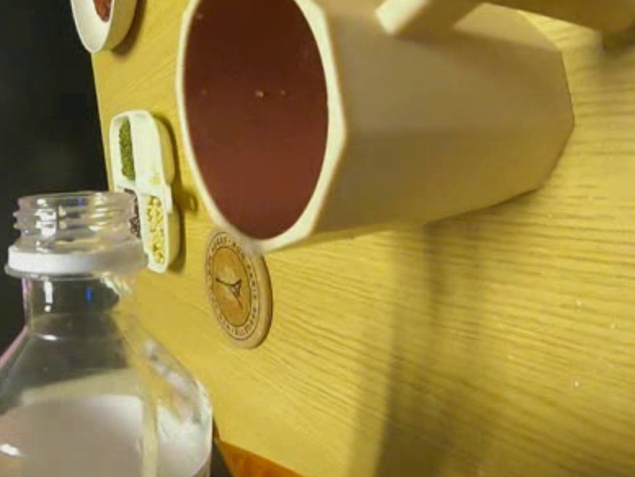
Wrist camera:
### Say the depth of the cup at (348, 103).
It's 10.6 cm away.

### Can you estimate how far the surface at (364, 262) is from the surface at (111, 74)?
Best guess: 45.7 cm.

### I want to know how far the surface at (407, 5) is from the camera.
About 10.7 cm from the camera.

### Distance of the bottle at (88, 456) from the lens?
The camera is 9.5 cm from the bottle at (88, 456).

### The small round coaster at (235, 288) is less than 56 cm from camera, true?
yes

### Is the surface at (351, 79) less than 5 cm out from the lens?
no

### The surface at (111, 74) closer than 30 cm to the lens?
no

